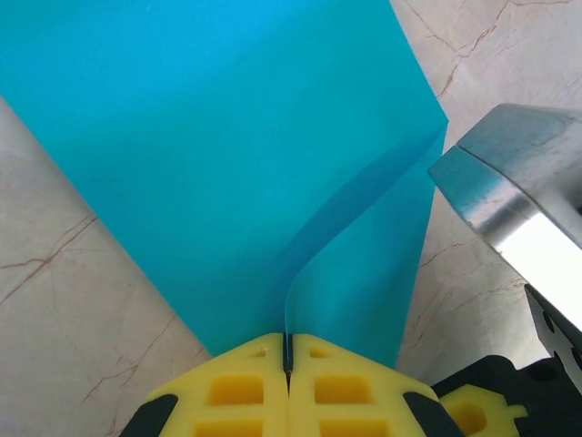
Point (136,407) appears at a camera distance of 0.078 metres.
Taking depth into account, point (244,320) and point (203,347) are 0.011 metres apart.
Point (313,142) lies at roughly 0.094 metres from the camera.
The camera sees point (63,291) at a depth of 0.070 metres.
